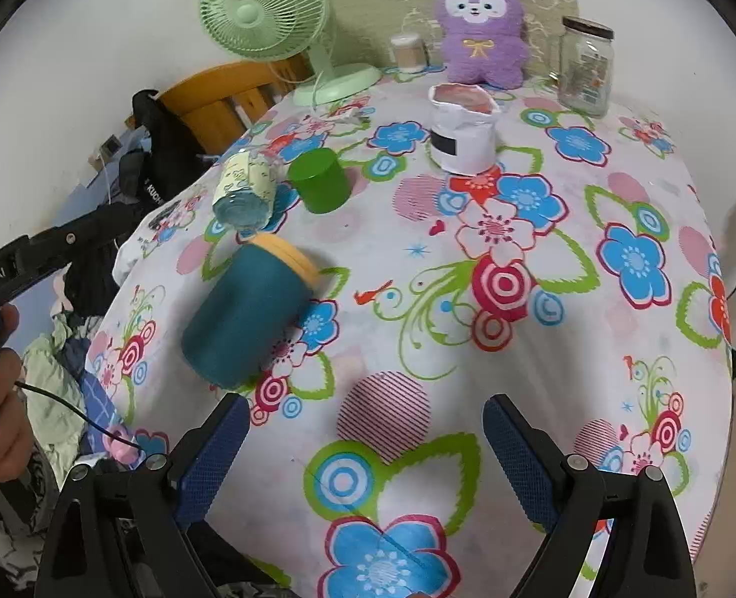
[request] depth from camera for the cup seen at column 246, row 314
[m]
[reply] 0.192 m
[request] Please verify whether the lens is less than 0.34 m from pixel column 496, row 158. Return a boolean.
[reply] True
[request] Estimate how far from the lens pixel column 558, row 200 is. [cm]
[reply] 22.9 cm
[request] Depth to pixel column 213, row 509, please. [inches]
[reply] 6.8 in
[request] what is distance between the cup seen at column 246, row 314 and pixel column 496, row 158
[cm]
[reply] 27.6 cm
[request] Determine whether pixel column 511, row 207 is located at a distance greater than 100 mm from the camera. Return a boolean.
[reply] True
